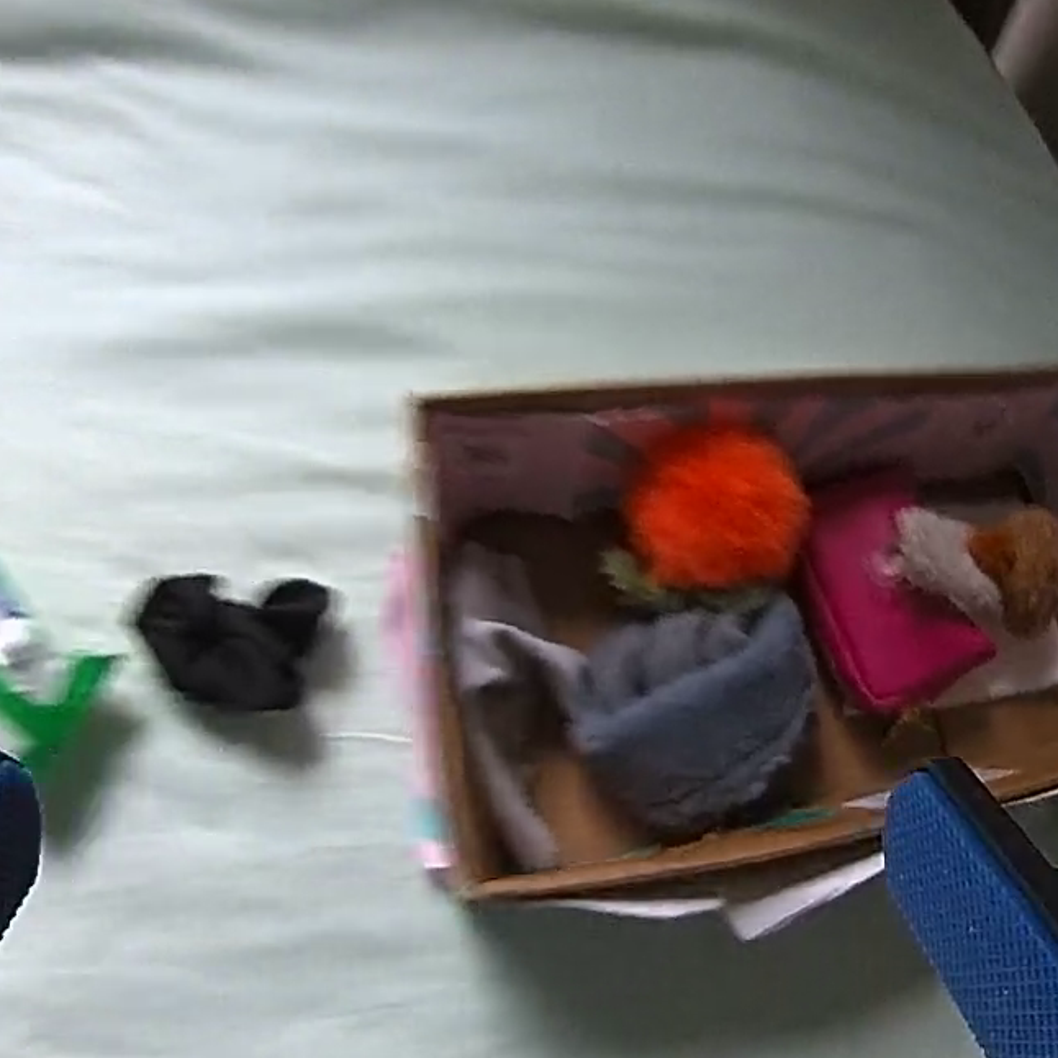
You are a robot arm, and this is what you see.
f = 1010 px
To centre the orange pom-pom near column 713, row 506, which direction would be counterproductive to pan, right or left?
left
To get the orange pom-pom near column 713, row 506 out of the picture by the longest sideways route, do I slide it left or right?
left
Seen from the reverse side of a transparent slide of this photo, which side of the grey fleece roll near column 696, row 727 is the pink pouch near column 877, row 621 on: right or left?
left
In a mirrored copy of the camera image, which side of the grey fleece roll near column 696, row 727 would the pink pouch near column 877, row 621 appear on: right or left?
left
If the photo were rotated a quarter turn clockwise, would the black scrunchie near column 235, row 637 end up nearer the top or bottom?
top
If this camera image were flipped horizontally once, which side of the white-and-brown plush near column 983, row 564 would the black scrunchie near column 235, row 637 be on: right or left?
right
